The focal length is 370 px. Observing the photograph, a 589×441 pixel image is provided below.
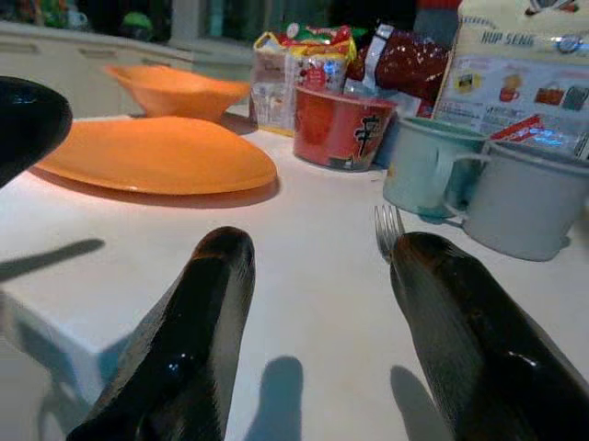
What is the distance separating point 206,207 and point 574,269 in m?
0.304

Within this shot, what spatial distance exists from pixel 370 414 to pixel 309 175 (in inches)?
11.77

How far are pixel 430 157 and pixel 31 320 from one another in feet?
1.029

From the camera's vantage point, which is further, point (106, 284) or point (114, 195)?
point (114, 195)

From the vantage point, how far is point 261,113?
58.6cm

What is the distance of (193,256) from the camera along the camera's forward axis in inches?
3.33

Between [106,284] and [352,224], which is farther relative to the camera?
[352,224]

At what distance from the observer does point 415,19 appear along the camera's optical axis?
55.1cm

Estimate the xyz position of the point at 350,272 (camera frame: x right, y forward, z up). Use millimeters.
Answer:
(39, 247, -38)

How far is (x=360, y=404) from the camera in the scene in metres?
0.154

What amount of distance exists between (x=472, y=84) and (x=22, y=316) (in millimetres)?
413

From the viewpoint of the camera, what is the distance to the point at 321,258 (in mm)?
258

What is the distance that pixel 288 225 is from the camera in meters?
0.296

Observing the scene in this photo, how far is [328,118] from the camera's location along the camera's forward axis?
428 mm

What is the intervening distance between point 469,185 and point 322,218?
146 mm

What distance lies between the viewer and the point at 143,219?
264mm

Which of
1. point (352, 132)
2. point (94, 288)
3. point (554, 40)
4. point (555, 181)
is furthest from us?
point (352, 132)

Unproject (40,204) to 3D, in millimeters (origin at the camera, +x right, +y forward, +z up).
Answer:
(-174, 258, 8)

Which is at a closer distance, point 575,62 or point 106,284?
point 106,284

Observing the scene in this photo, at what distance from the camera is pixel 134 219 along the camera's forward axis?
0.859 feet

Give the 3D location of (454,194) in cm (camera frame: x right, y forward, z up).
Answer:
(15.2, 34.8, 2.0)

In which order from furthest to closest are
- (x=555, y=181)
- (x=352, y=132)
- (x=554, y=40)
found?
(x=352, y=132) → (x=554, y=40) → (x=555, y=181)
